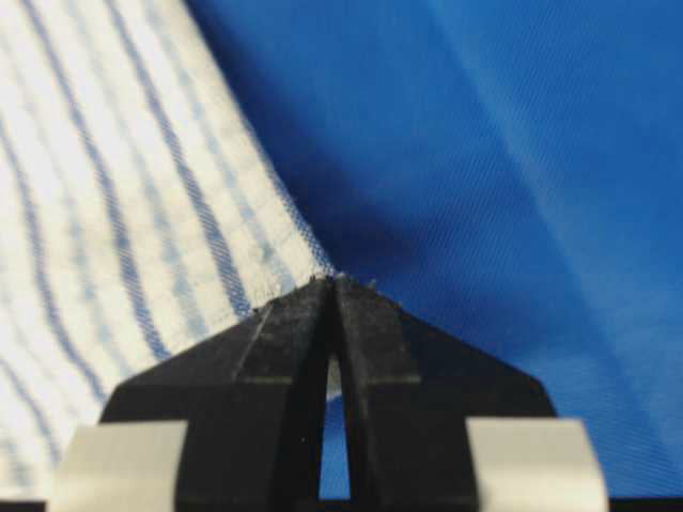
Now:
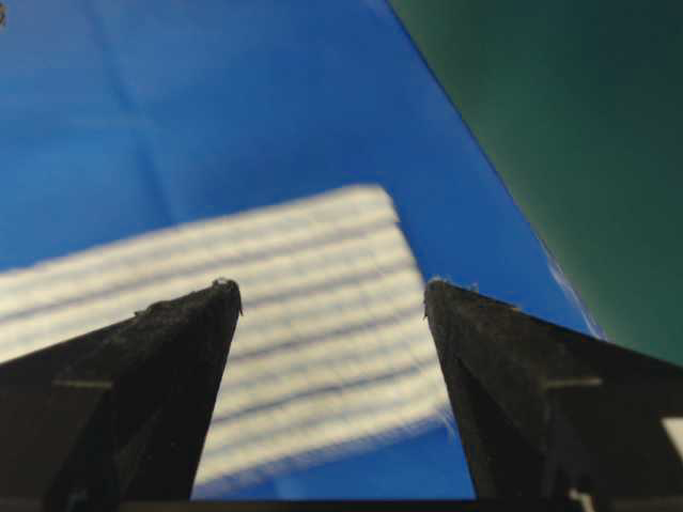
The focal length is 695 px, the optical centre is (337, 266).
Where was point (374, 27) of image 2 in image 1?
out of view
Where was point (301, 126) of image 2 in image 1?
out of view
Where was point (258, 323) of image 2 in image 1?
out of view
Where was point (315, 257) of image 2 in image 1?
out of view
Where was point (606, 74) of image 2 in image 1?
out of view
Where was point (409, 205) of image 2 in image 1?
out of view
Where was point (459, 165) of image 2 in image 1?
out of view
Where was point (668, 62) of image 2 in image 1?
out of view
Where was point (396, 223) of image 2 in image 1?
out of view
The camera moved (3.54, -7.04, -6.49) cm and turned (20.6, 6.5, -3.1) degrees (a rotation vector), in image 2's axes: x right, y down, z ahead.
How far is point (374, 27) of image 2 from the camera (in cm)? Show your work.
Match in image 1: out of view, so can't triangulate
Estimated depth ~ 47.7 cm
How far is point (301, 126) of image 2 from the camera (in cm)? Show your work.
Match in image 1: out of view, so can't triangulate
Estimated depth ~ 42.6 cm
